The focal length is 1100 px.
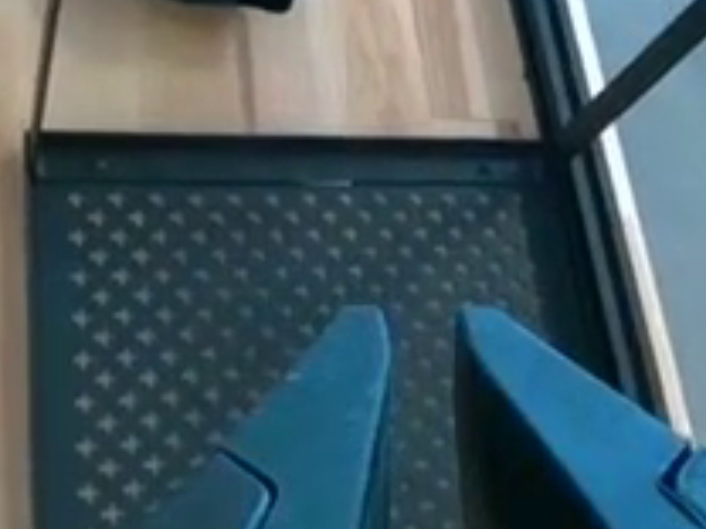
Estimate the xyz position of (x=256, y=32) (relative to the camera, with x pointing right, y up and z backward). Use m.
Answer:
(-0.043, 0.103, -0.483)

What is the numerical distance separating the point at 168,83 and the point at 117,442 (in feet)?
0.500

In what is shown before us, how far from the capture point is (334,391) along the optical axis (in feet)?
0.281

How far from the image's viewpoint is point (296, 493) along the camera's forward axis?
7.0cm

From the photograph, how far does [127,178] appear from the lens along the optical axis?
17.25 inches

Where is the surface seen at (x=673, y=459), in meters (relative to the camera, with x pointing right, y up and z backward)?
(0.021, -0.013, -0.075)

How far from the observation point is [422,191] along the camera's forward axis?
479 millimetres

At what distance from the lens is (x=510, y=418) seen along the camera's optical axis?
0.285 ft

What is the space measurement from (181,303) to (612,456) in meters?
0.363

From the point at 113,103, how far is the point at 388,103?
0.399ft

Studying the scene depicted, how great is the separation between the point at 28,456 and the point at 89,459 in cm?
2.1

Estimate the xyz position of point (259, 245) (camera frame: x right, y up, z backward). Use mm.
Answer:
(-38, 8, -447)

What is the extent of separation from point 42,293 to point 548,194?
22.4 centimetres

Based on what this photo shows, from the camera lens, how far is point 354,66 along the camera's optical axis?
494mm

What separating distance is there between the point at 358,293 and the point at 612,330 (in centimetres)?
10.9

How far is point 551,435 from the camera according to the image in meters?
0.079

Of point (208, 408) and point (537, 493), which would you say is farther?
point (208, 408)

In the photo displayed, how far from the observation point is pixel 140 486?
1.314 ft

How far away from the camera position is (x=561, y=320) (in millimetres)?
477
